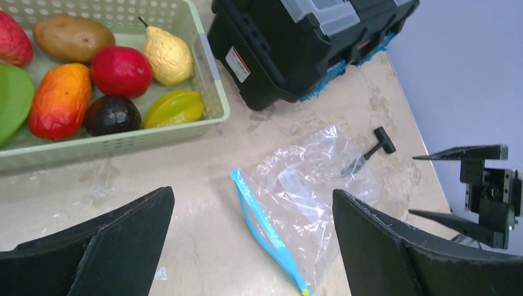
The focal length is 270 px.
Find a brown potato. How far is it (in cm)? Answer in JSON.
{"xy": [71, 37], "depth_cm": 33.9}
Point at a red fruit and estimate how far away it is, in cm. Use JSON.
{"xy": [120, 66], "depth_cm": 33.8}
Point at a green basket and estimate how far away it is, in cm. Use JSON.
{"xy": [171, 15], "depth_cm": 42.6}
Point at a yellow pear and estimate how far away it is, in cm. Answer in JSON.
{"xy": [168, 55], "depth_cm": 38.3}
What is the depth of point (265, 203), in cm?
46.5
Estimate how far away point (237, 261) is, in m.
0.410
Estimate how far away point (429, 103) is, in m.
0.817
